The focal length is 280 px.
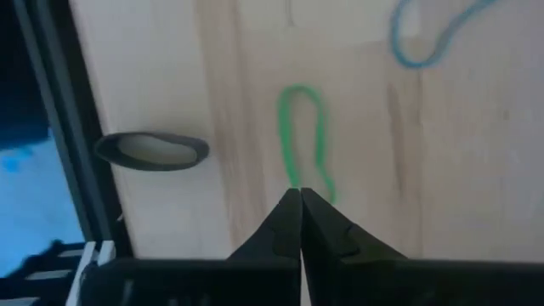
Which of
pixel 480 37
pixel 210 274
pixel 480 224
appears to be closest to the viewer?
pixel 210 274

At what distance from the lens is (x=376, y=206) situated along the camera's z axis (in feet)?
0.555

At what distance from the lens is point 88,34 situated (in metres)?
0.155

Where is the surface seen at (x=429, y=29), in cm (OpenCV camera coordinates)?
(8.2, -6.5, 14.5)

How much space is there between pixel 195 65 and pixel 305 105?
0.066 m

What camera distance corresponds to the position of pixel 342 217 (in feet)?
0.240

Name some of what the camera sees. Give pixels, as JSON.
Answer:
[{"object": "black band", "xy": [153, 152]}]

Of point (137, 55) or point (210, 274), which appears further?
point (137, 55)

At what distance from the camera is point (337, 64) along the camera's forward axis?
0.496 feet

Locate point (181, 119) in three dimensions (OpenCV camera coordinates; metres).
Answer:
(-0.053, -0.020, 0.163)

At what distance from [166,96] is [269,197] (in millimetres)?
85

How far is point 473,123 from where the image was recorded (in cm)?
15.5

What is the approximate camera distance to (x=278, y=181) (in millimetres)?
168

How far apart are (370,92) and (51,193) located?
0.208 meters

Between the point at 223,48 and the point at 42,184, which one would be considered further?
the point at 42,184

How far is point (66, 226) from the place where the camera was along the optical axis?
18.3 cm

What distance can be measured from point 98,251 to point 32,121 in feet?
0.295

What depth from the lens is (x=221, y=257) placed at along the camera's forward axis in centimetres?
18.3
